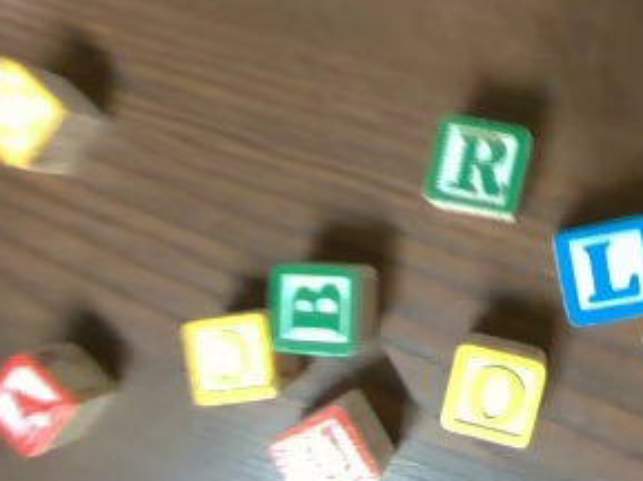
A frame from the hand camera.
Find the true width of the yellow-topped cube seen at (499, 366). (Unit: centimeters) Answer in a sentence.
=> The yellow-topped cube seen at (499, 366) is roughly 3 centimetres across.
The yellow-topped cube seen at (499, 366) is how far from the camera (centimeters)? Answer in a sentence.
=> From the look of it, the yellow-topped cube seen at (499, 366) is 24 centimetres from the camera.
